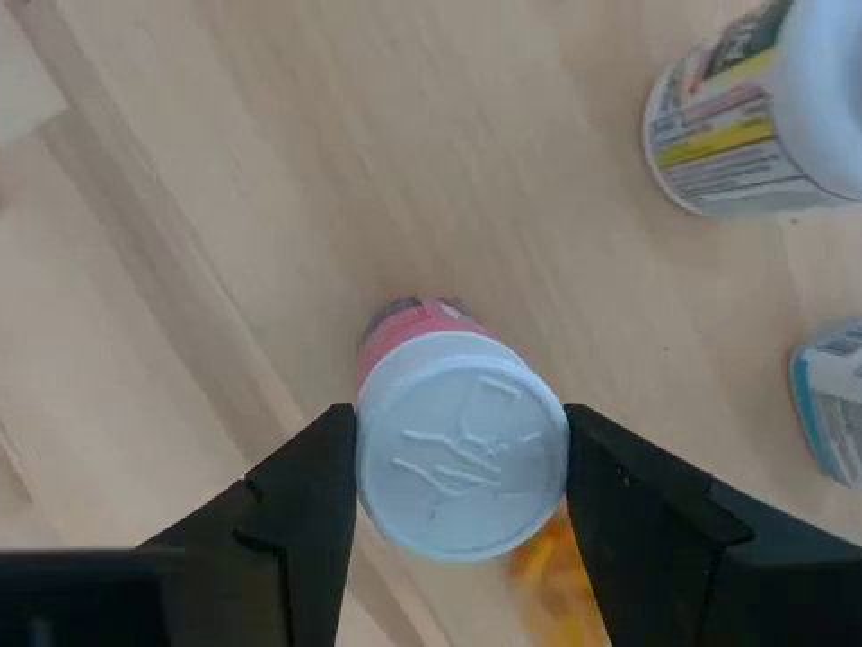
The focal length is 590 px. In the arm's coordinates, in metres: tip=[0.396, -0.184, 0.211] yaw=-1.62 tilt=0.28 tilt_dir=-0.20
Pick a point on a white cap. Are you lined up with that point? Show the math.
White cap: pixel (464, 434)
Going straight down, the gripper lands at: (464, 426)
Gap right in the image ≈ -0.001 m
Gap up in the image ≈ 0.001 m
Image right, in the arm's axes = (cos(yaw), sin(yaw)) = (cos(-1.62), sin(-1.62)) = (-0.049, -0.999)
Image up, in the arm's axes = (-sin(yaw), cos(yaw)) = (0.999, -0.049)
Move = gap right * image right + gap up * image up = -0.001 * (-0.049, -0.999) + 0.001 * (0.999, -0.049) = (0.001, 0.001) m
Goal = tip + move = (0.396, -0.184) + (0.001, 0.001) = (0.397, -0.183) m
Length of the move = sqrt(0.001^2 + 0.001^2) = 0.001 m
Lined up (within 0.02 m)? 0.001 < 0.02, so yes
